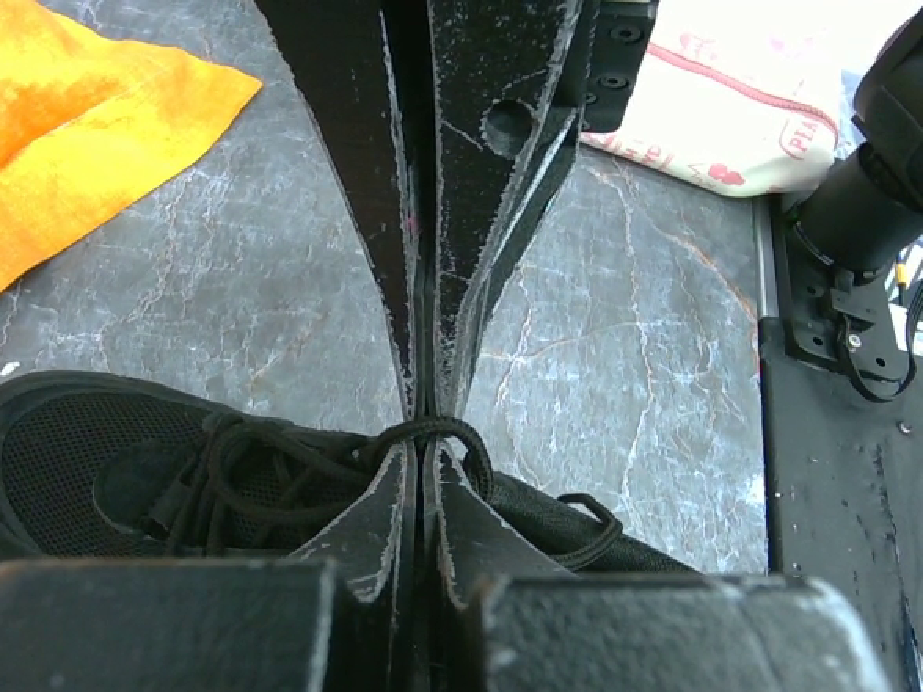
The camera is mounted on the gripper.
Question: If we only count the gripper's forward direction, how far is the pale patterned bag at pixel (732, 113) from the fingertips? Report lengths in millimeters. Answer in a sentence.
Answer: Depth-wise, along the approach, the pale patterned bag at pixel (732, 113) lies in front of the fingers by 312 mm.

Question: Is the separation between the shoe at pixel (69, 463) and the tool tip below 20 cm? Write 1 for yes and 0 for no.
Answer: 1

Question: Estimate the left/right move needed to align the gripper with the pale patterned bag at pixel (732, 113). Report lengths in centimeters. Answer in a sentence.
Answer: The lateral offset of the pale patterned bag at pixel (732, 113) from the gripper fingertips is 20.3 cm to the right.

